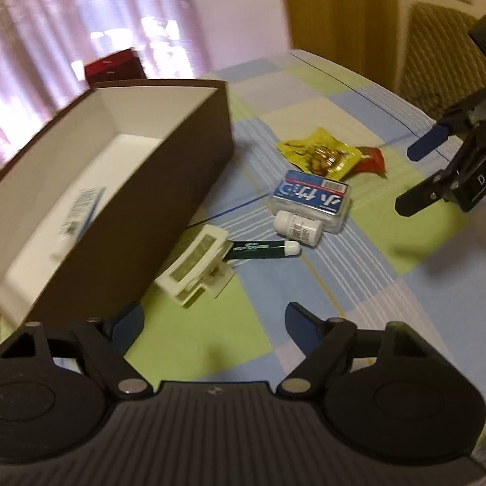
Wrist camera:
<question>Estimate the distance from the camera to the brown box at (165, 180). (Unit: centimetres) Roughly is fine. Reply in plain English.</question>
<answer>I'd estimate 26 centimetres.</answer>
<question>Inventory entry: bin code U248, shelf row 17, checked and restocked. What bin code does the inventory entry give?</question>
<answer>The inventory entry gives the bin code U248.</answer>
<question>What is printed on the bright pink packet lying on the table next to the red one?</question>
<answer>The packet next to the red one is yellow, not pink.</answer>
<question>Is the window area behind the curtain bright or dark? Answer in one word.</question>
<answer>Bright</answer>
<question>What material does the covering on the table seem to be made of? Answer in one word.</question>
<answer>Fabric</answer>
